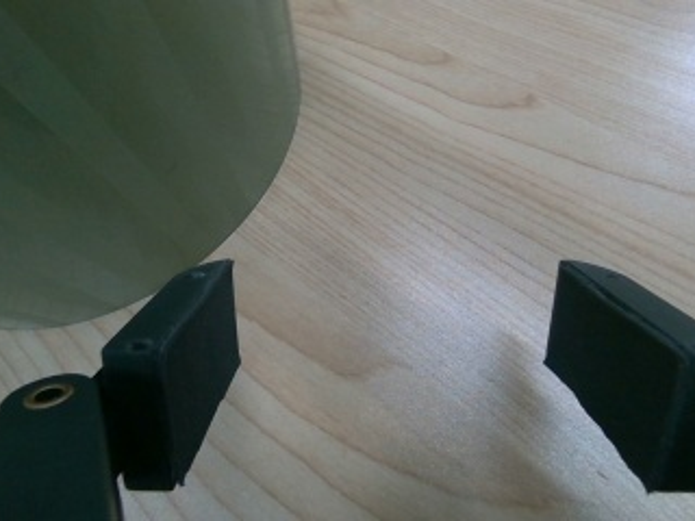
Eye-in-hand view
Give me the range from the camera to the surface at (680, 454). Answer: Its depth is about 2.7 inches.
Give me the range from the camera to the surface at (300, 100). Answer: Its depth is about 6.6 inches.
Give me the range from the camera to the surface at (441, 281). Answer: Its depth is about 5.4 inches.
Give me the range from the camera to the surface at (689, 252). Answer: Its depth is about 5.1 inches.
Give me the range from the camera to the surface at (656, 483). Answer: Its depth is about 2.7 inches.
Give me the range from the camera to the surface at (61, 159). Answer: Its depth is about 3.7 inches.
